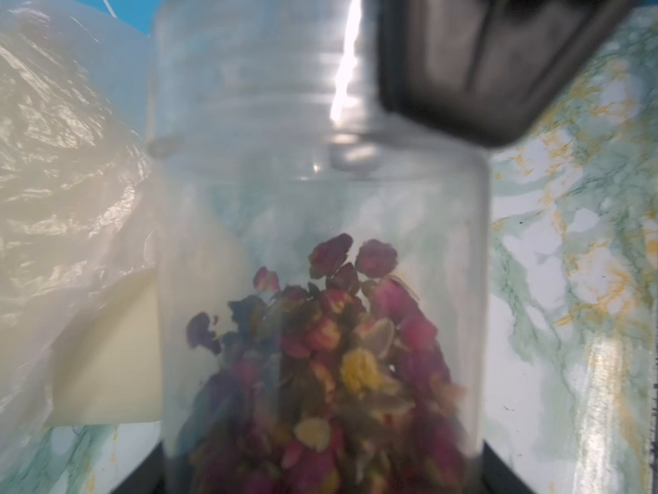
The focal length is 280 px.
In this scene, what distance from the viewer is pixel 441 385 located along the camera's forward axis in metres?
0.236

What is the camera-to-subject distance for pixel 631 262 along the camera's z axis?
0.804 ft

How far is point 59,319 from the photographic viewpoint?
0.384 ft

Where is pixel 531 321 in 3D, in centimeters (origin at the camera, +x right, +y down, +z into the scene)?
(17.1, 5.8, 24.4)

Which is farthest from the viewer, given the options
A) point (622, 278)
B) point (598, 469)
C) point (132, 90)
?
point (622, 278)

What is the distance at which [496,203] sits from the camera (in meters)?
0.301

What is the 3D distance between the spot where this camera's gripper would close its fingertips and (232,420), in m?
0.030

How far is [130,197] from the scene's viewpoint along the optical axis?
4.99 inches

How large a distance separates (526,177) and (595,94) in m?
0.147

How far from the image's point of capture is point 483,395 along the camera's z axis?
0.229m

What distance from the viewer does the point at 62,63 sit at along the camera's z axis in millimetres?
112

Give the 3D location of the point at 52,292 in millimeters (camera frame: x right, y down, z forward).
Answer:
(-117, 18, 113)

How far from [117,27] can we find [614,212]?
0.408 metres

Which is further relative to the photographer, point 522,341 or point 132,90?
point 522,341

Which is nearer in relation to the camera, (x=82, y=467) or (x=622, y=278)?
(x=622, y=278)

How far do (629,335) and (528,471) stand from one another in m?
0.124

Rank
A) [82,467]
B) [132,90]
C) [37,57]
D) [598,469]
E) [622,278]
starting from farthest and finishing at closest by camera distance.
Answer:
[82,467] > [622,278] > [598,469] > [132,90] > [37,57]

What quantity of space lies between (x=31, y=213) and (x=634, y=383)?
1.209ft

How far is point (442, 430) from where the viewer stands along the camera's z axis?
75mm

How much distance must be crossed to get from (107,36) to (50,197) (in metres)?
0.084

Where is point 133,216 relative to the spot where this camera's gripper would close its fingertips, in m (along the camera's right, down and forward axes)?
(-0.091, -0.059, 0.031)

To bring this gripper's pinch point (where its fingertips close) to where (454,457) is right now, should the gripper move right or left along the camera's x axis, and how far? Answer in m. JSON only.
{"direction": "right", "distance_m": 0.034}

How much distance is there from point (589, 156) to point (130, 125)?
41.2 cm

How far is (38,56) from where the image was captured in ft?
0.350

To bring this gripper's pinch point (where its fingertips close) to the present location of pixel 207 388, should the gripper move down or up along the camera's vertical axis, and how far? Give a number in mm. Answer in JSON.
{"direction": "down", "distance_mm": 20}

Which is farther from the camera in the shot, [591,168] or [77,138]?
[591,168]

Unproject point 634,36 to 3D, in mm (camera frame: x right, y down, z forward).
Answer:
(398, -257, 361)
